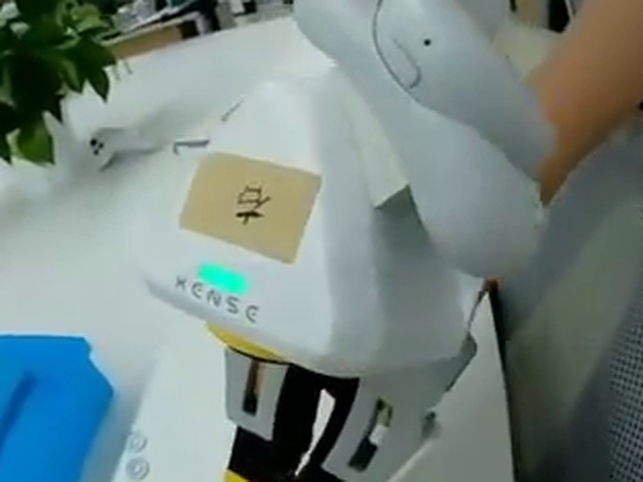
What's the range from the camera to the surface at column 389, row 300?
A. 6.6 cm
B. 4.7 cm

A.

distance camera the surface at column 255, row 275
A. 6.6 cm
B. 9.3 cm

A.

Has the surface at column 422, row 347 got more than 3.8 cm of space between it and the camera?
A. No
B. Yes

B.

how far is it the surface at column 389, row 300 to the surface at column 422, row 347
Use cm.

1.4 cm

Answer this for the image: the surface at column 72, row 1 closer to the camera than the surface at column 376, row 124?
A. No
B. Yes

A.

